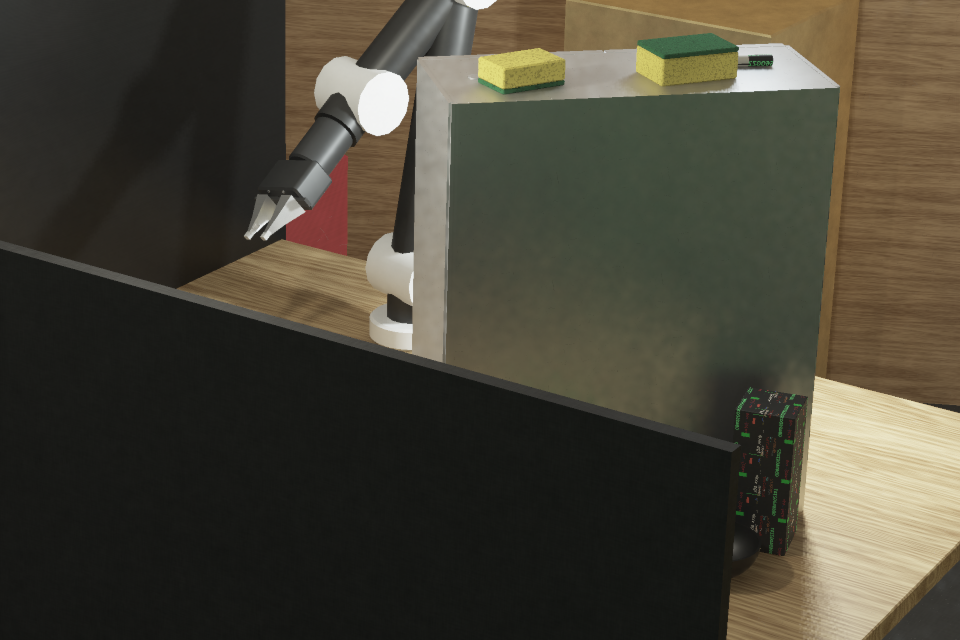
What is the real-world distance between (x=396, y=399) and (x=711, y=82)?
64.9 centimetres

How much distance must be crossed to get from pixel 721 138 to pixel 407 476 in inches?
24.96

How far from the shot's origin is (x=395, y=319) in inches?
142.13

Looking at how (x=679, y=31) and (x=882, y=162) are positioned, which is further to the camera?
(x=882, y=162)

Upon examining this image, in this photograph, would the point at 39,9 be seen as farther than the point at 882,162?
No

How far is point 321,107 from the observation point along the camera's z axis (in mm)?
3471

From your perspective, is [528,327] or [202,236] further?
[202,236]

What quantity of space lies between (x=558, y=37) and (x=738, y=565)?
2.73 meters

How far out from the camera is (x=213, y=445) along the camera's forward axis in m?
2.71

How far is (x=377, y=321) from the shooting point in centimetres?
361.0

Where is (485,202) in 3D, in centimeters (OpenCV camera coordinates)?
(0.7, -14.0, 287.3)

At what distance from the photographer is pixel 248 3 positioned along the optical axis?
12.461ft

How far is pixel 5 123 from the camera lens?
3378mm

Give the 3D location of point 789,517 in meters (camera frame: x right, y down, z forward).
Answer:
(0.387, 0.247, 3.015)

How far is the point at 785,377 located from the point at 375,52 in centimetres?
81.9

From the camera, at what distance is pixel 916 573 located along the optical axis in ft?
9.81

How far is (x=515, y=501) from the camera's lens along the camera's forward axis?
8.206 ft
